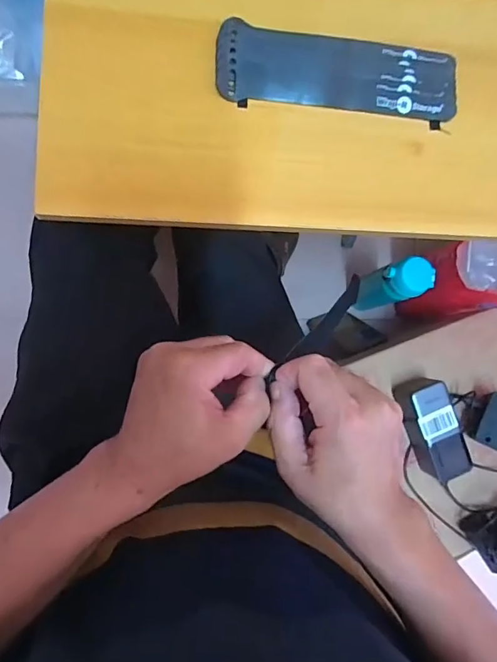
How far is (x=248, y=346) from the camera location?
30.8cm

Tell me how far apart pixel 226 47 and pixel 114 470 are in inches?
13.02

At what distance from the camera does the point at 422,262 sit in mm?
665

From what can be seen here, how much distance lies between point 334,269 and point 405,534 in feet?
2.131

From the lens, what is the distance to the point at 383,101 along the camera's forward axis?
0.374 metres

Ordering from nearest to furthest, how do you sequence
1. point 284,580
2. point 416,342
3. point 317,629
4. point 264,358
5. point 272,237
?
point 317,629 < point 284,580 < point 264,358 < point 416,342 < point 272,237

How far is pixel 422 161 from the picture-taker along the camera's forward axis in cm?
38.2

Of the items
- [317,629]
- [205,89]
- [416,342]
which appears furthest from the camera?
[416,342]

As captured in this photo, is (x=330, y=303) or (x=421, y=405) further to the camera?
(x=330, y=303)

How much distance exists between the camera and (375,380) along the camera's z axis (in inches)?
25.23

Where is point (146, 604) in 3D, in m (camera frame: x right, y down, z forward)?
(-0.059, 0.156, 0.257)

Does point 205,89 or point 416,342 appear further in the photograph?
point 416,342

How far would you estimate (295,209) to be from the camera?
0.370 metres

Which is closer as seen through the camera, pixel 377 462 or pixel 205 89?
pixel 377 462

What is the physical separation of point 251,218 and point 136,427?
7.36 inches

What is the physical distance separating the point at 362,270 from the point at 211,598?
0.717m

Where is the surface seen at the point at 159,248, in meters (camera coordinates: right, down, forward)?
(-0.122, -0.113, 0.618)

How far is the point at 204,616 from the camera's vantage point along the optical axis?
9.66 inches

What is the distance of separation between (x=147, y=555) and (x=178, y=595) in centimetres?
4.3

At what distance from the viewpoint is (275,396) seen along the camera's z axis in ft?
1.027

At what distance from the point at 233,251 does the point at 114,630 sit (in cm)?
37.6

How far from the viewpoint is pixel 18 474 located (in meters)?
0.424

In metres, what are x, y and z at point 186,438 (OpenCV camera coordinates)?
(-0.038, 0.067, 0.278)
